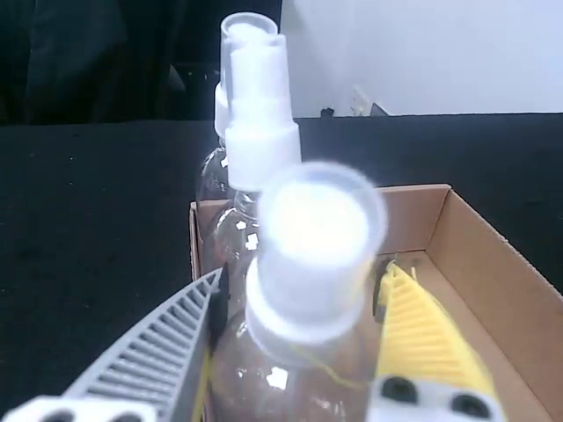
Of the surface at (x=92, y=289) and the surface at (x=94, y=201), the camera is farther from the surface at (x=94, y=201).
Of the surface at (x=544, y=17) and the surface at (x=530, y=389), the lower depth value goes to the surface at (x=530, y=389).
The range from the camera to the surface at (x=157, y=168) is 33.8 cm.
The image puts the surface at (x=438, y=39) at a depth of 110.5 cm.
